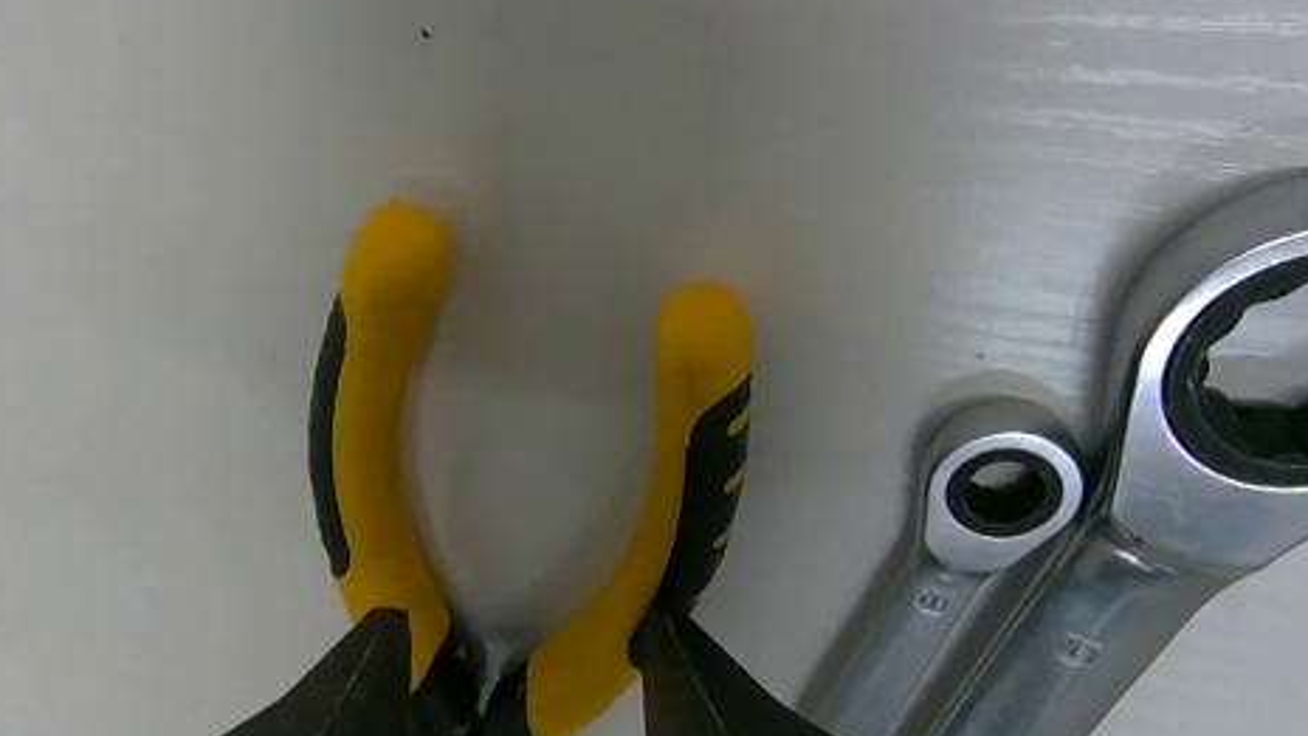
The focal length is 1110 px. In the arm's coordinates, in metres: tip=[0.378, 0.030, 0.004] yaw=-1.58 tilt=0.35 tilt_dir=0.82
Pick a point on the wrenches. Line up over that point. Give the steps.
Wrenches: pixel (1202, 480)
Where the gripper would land: (560, 534)
Gap right in the picture ≈ 0.076 m
Gap up in the picture ≈ 0.032 m
Picture right, in the arm's axes = (cos(yaw), sin(yaw)) = (cos(-1.58), sin(-1.58)) = (-0.009, -1.000)
Picture up, in the arm's axes = (-sin(yaw), cos(yaw)) = (1.000, -0.009)
Move = gap right × picture right + gap up × picture up = 0.076 × (-0.009, -1.000) + 0.032 × (1.000, -0.009) = (0.031, -0.076) m
New position = tip + move = (0.378, 0.030) + (0.031, -0.076) = (0.409, -0.046) m
Length of the move = √(0.031² + (-0.076)²) = 0.082 m
Lined up to begin with (within 0.02 m)? 0.082 ≥ 0.02, so no
